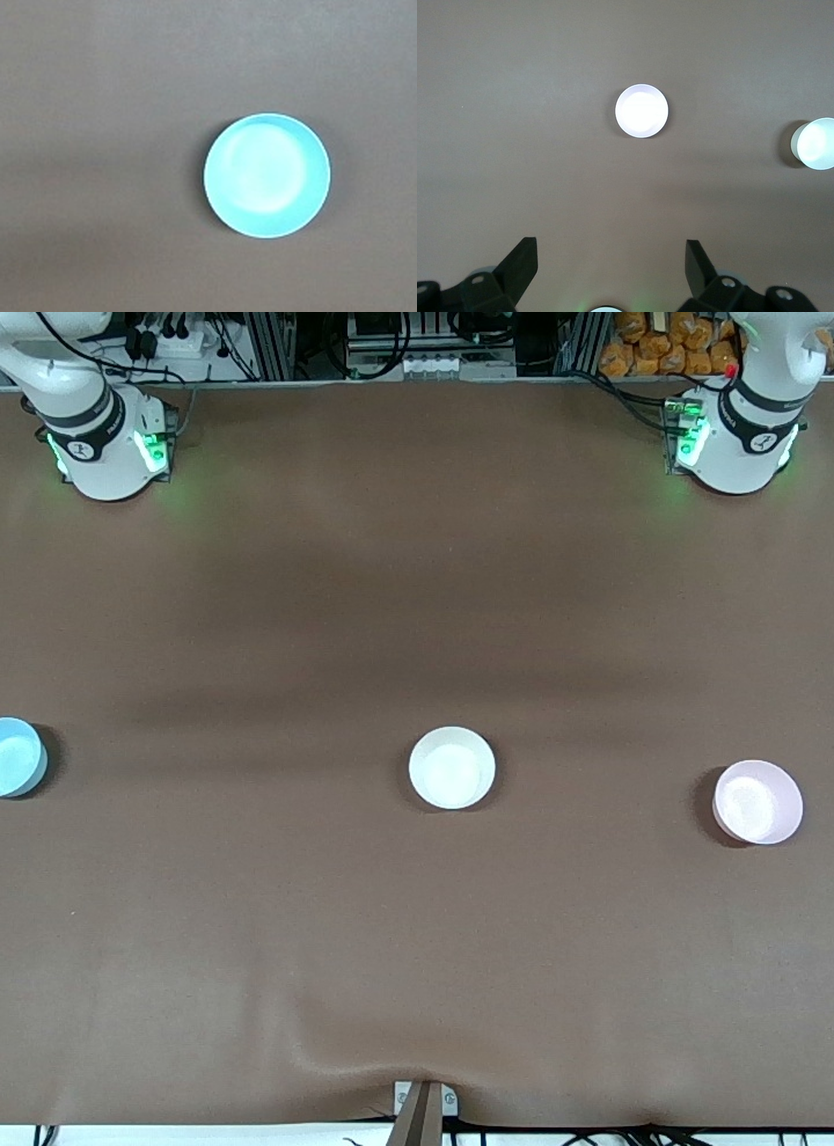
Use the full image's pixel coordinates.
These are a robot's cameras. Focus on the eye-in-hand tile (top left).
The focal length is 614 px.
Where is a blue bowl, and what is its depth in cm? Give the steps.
Location: (267, 177)
Edge pixels: (202, 176), (330, 176)
Size in pixels = 330 - 202 = 128 px
Physical size: about 12.3 cm
Distance from the camera = focal length * physical size / size in pixels = 614 * 12.3 / 128 = 59.0 cm
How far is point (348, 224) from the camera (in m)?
0.627
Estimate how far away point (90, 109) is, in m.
0.614
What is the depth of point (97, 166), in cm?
62.0
